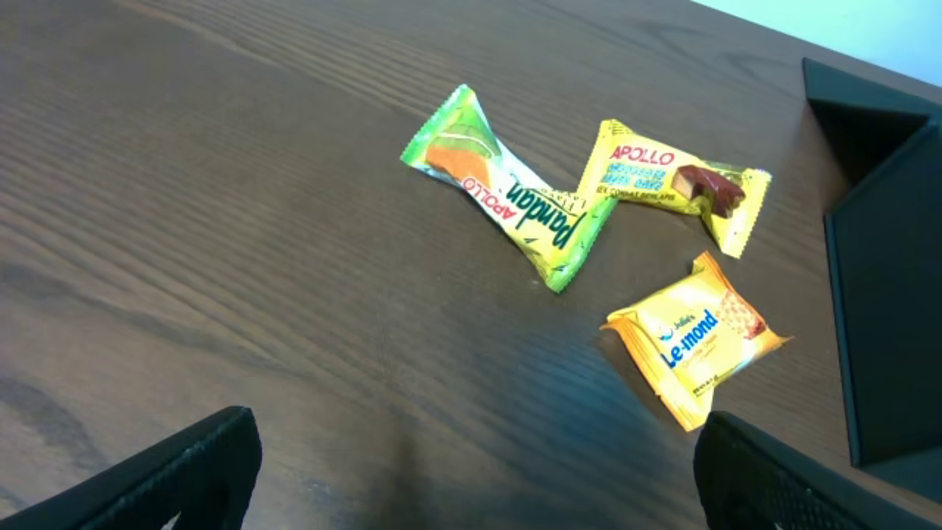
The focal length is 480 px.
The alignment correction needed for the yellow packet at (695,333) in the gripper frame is 10.1 cm to the right and 5.2 cm down.
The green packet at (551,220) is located 16.1 cm from the end effector's fingertips.
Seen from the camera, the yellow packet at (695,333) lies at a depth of 21.8 cm.
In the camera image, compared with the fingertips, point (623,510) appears lower.
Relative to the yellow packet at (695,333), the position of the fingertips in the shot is lower.
